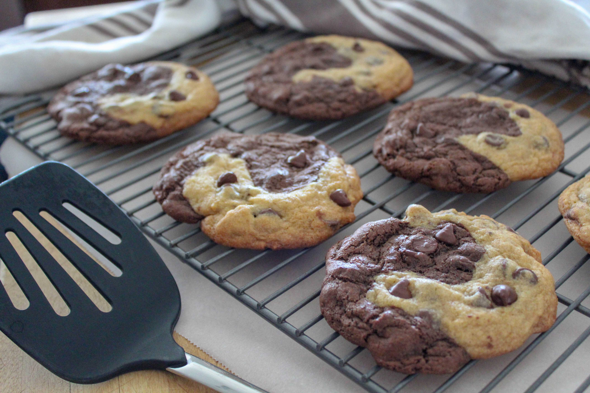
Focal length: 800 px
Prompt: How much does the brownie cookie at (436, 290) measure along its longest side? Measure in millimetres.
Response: Looks like 95 millimeters.

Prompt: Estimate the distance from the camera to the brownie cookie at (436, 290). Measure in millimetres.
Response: The depth is 326 millimeters.

